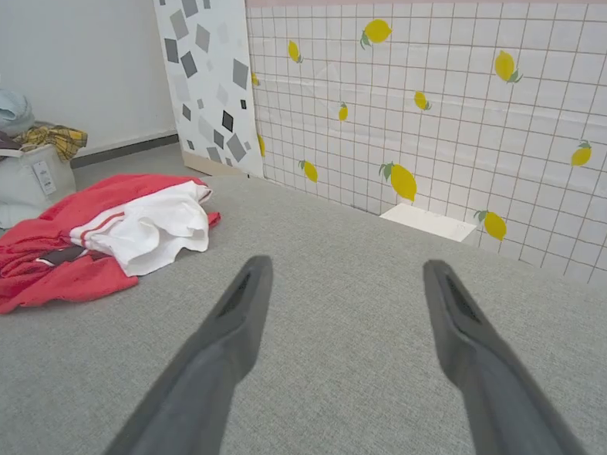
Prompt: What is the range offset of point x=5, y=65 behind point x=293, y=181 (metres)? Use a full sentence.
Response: Along the optical axis, point x=5, y=65 is offset behind point x=293, y=181 by 0.25m.

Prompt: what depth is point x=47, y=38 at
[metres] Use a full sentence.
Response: Point x=47, y=38 is at a depth of 1.61m.

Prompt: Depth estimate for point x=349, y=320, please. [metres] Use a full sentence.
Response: Looking through the camera, point x=349, y=320 is about 0.30m away.

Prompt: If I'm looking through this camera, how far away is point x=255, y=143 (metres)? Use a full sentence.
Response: The camera's distance to point x=255, y=143 comes out to 1.36m.

